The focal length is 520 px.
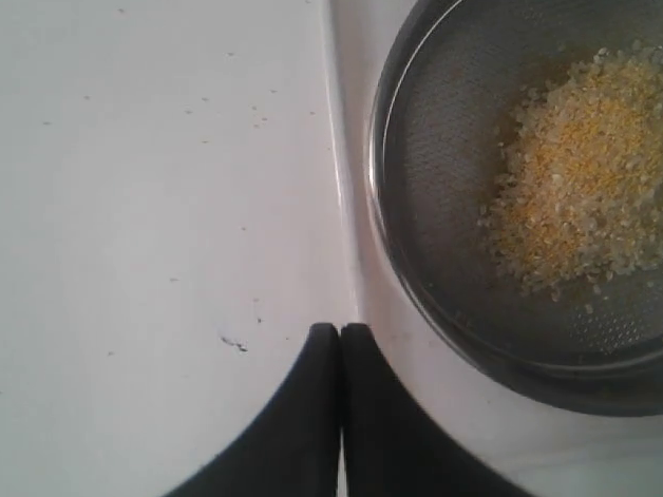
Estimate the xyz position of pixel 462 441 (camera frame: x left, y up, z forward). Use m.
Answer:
(-0.065, -0.096, 0.265)

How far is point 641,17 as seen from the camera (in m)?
0.246

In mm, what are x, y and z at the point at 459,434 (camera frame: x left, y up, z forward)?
(-64, -92, 265)

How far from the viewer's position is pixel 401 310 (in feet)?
0.850

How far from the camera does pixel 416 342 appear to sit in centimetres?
26.1

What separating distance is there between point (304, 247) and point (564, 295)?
0.128 meters

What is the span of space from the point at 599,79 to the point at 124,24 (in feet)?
0.754

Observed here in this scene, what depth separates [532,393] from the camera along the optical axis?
213 millimetres

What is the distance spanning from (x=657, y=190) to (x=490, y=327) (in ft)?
0.314

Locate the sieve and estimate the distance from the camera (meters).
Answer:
(438, 152), 0.253 meters

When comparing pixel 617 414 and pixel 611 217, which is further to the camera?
pixel 611 217

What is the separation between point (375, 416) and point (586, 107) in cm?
21.7

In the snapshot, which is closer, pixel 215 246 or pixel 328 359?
pixel 328 359

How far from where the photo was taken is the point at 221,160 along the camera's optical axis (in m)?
0.255

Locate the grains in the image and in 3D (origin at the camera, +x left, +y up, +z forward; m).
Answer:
[586, 184], at (-0.116, 0.029, 0.237)

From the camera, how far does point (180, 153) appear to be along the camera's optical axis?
254 millimetres

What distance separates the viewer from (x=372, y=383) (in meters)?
0.089

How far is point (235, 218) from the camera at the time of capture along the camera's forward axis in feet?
0.840
